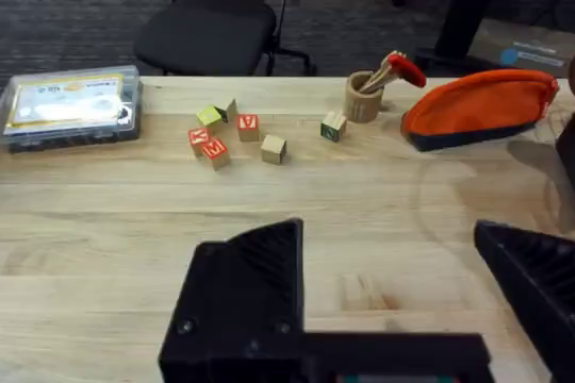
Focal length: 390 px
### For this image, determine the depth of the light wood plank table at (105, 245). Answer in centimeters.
I'd say 52.2 cm.

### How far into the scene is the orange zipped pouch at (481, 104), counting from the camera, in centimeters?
Estimated at 57.4 cm.

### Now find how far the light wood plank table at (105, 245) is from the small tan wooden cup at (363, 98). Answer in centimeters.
It comes to 42.0 cm.

